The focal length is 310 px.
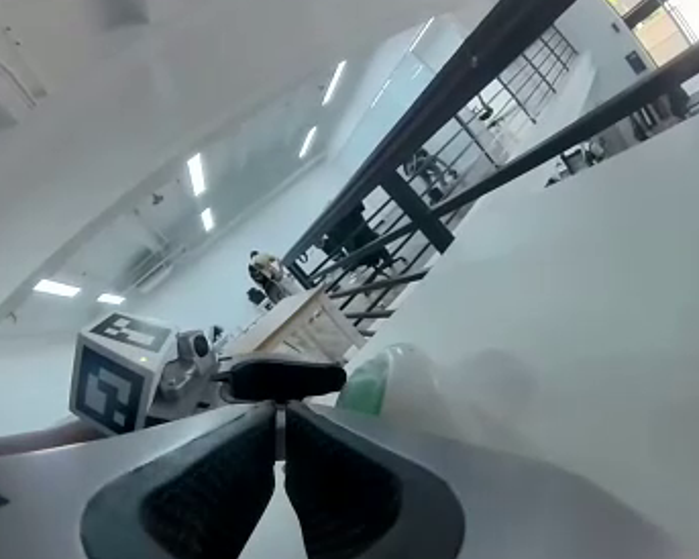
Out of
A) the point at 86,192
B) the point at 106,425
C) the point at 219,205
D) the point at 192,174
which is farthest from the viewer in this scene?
the point at 219,205

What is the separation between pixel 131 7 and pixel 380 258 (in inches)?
139.21

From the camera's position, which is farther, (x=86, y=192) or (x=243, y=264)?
(x=243, y=264)

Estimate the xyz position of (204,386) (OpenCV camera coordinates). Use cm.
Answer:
(-10.4, 8.1, 20.5)

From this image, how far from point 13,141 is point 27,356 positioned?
3.724m

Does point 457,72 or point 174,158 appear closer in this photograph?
point 457,72

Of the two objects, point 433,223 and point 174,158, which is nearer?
point 433,223

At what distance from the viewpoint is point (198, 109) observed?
2056 millimetres

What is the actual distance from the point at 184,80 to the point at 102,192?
1.174 metres

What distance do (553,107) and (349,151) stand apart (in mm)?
3770

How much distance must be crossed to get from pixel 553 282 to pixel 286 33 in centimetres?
326.9

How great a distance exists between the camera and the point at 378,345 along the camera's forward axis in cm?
44.8

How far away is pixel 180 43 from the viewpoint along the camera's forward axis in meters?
1.995

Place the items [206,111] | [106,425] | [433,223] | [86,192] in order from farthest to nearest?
[206,111], [86,192], [433,223], [106,425]

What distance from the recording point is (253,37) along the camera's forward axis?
2.274 meters

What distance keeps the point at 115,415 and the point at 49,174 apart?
103.94 inches

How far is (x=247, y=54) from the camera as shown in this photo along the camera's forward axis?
2246 millimetres

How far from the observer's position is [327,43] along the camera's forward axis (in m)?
2.580

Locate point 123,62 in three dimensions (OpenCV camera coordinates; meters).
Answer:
(-1.840, -1.868, 1.786)

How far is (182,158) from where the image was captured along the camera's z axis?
205.8cm

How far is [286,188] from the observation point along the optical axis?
241.79 inches

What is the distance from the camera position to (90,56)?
5.546ft

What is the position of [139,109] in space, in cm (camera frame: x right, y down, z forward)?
(-161.7, -136.7, 185.4)
